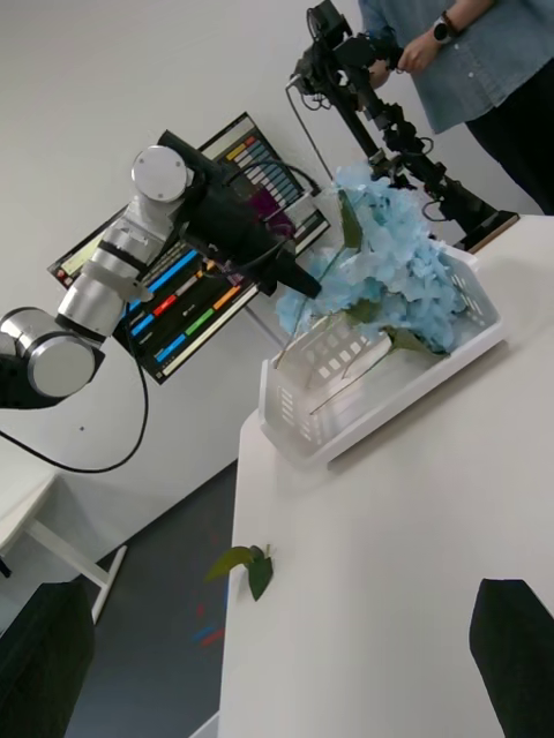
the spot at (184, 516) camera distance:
287 cm
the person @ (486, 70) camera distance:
118 cm
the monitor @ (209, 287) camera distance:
207 cm
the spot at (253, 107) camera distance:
215 cm
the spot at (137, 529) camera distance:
304 cm
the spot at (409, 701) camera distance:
35 cm
